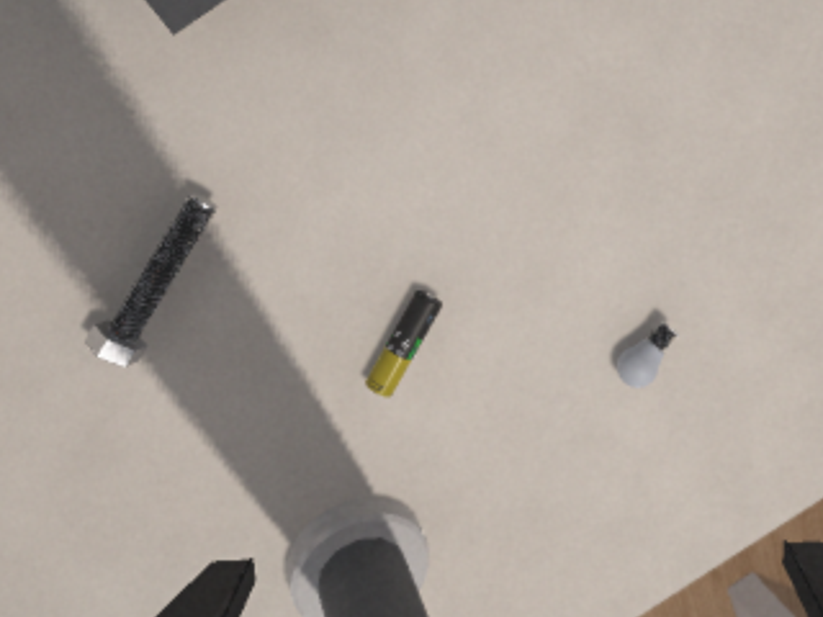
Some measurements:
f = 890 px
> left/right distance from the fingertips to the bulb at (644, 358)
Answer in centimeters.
The arm's lateral step to align the jaws with the bulb at (644, 358) is 8.8 centimeters right.
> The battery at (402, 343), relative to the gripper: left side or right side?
Relative to the end effector, the battery at (402, 343) falls on the left.
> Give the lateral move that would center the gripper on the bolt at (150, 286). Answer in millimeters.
Compared with the fingertips, the bolt at (150, 286) sits off to the side by 185 millimeters left.
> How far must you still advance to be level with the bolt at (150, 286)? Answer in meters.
For the fingertips to be even with the bolt at (150, 286), the arm must advance 0.302 meters.
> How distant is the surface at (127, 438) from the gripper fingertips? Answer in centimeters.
The gap between the jaw tips and the surface at (127, 438) is about 41.2 centimeters.
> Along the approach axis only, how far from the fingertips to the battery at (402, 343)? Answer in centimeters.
In the pointing direction, the distance still to close between the jaws and the battery at (402, 343) is 35.9 centimeters.
